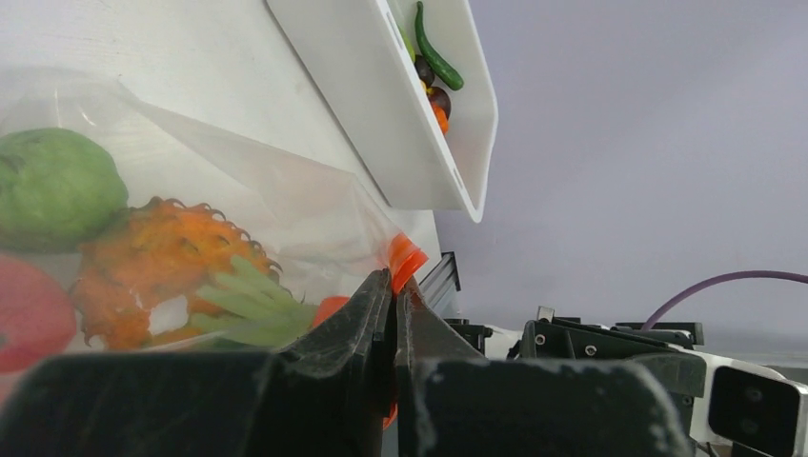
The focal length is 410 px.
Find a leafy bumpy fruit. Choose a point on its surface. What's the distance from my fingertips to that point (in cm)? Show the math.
Where the fingertips would meet: pixel (396, 279), depth ≈ 14.9 cm
Leafy bumpy fruit: pixel (63, 188), depth ≈ 26.4 cm
Ahead = object depth − fingertip depth = 26.4 − 14.9 = 11.5 cm
Right of the fingertips ≈ -21.9 cm
Down from the fingertips ≈ -4.6 cm
Total distance = √(ahead² + right² + down²) = √(11.5² + (-21.9)² + (-4.6)²) = 25.2 cm
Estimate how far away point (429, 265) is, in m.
0.821
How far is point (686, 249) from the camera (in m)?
0.759
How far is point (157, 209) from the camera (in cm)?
31.2
